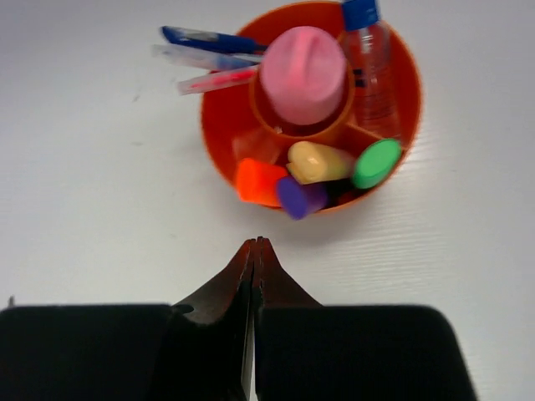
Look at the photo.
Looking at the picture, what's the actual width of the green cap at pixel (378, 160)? 1.7 centimetres
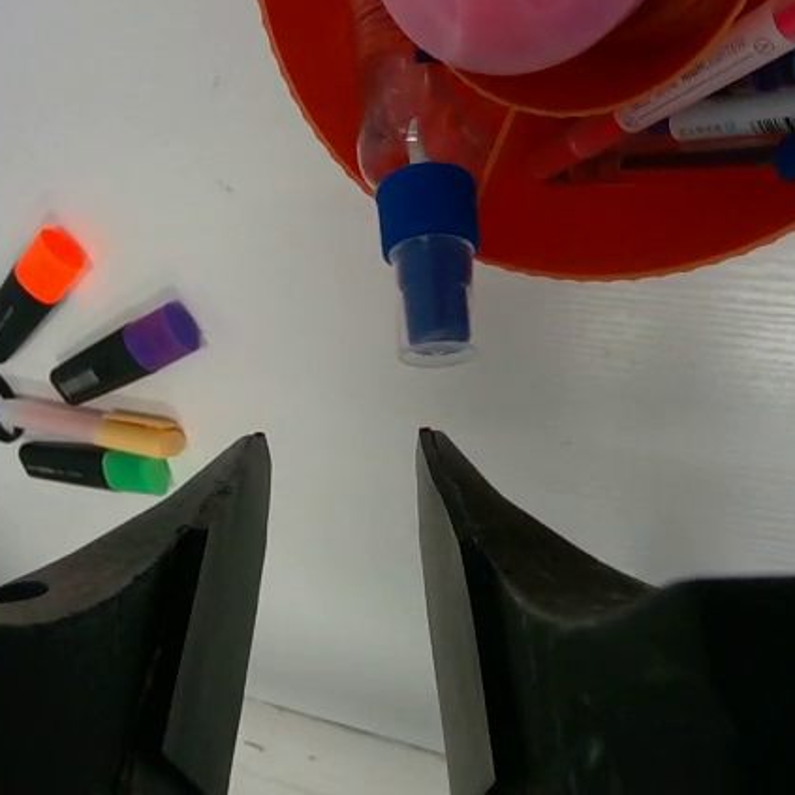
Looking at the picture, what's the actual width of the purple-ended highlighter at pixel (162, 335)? 2.4 centimetres
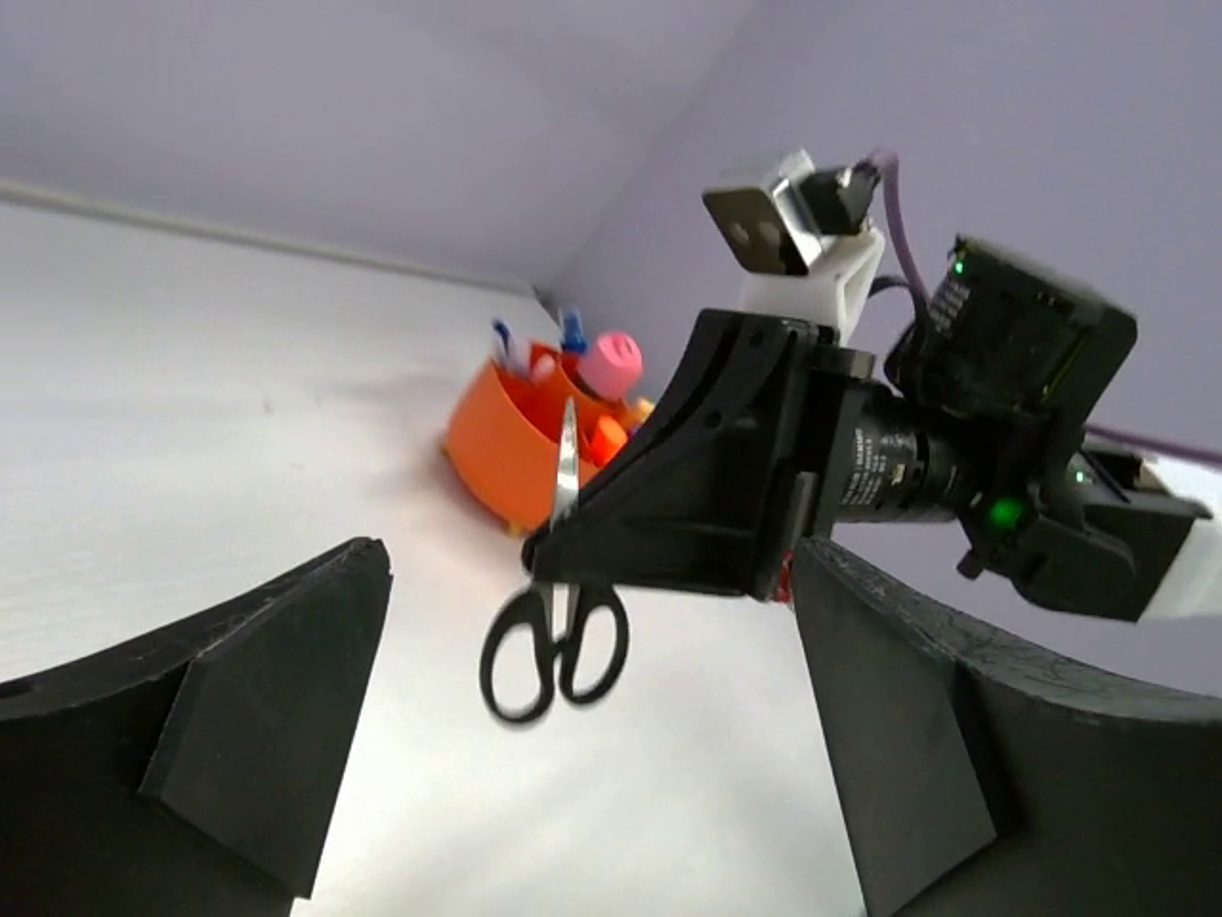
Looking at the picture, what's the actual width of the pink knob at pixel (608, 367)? 4.4 centimetres
